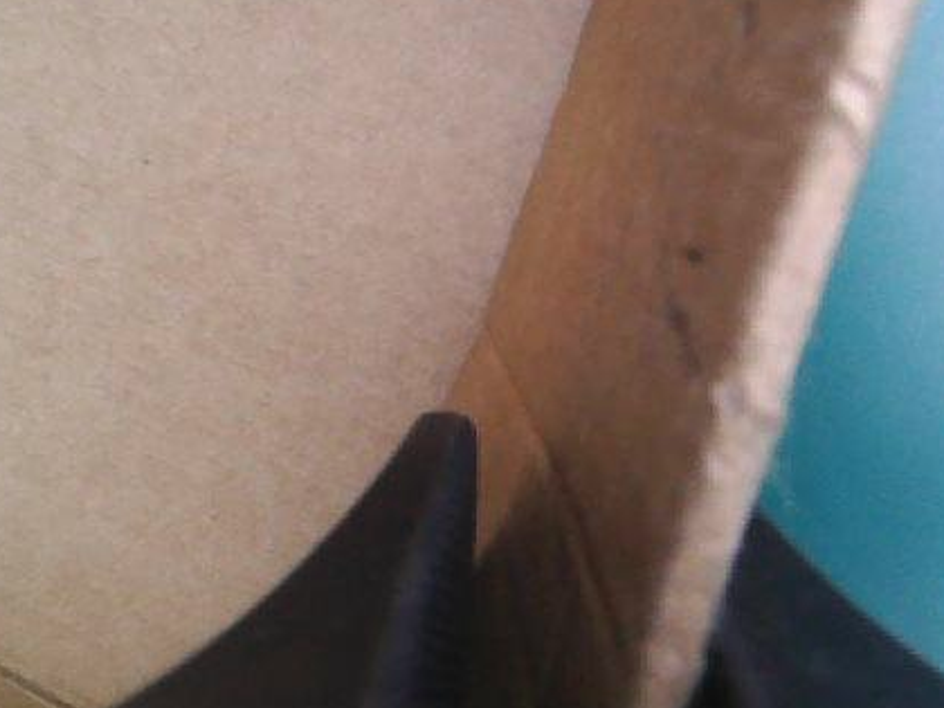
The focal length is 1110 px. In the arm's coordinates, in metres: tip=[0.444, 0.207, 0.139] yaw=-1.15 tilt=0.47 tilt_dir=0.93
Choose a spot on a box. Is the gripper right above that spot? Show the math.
Box: pixel (225, 115)
Where the gripper would land: (553, 495)
Offset right in the image: about -0.063 m
Offset up in the image: about 0.048 m
Image right, in the arm's axes = (cos(yaw), sin(yaw)) = (cos(-1.15), sin(-1.15)) = (0.408, -0.913)
Image up, in the arm's axes = (-sin(yaw), cos(yaw)) = (0.913, 0.408)
Move = offset right * image right + offset up * image up = -0.063 * (0.408, -0.913) + 0.048 * (0.913, 0.408) = (0.018, 0.077) m
Target = tip + move = (0.444, 0.207) + (0.018, 0.077) = (0.462, 0.284) m
Length of the move = sqrt(0.018^2 + 0.077^2) = 0.079 m
Lined up (within 0.02 m)? 0.079 >= 0.02, so no
